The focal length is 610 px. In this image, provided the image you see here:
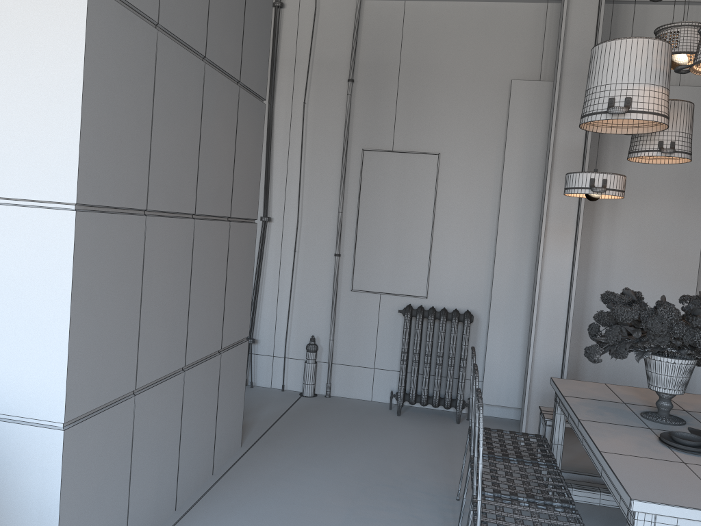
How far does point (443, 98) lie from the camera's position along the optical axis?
552 centimetres

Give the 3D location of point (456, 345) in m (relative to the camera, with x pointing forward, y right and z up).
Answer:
(5.29, 0.92, -0.72)

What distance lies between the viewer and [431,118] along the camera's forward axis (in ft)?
18.2

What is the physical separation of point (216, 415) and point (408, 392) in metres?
2.36

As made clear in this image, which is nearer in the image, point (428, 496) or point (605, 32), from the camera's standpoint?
point (428, 496)

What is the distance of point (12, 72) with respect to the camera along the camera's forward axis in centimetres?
224

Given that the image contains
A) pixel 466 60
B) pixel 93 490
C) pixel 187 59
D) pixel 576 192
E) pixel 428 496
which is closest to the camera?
pixel 93 490

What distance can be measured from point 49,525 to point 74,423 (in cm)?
38

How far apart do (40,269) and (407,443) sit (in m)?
3.20

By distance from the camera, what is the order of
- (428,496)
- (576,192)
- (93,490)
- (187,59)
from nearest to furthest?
(93,490)
(187,59)
(576,192)
(428,496)

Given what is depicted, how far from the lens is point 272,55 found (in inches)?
226

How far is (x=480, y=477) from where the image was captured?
225cm

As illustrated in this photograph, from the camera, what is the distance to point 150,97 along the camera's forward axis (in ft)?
8.75

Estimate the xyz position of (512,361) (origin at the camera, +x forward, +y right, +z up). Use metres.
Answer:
(5.34, 1.42, -0.86)

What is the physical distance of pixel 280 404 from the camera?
5.41 metres

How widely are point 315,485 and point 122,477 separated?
1.40 m

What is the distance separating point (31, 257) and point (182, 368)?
1.20 metres

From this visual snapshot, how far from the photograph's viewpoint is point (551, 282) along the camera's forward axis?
4.82 meters

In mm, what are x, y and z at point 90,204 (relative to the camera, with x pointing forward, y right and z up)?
(2299, -987, 222)

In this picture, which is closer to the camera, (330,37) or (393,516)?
(393,516)

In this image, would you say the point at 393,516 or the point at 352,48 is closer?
the point at 393,516

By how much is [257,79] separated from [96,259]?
202 cm

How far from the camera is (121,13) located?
7.84ft
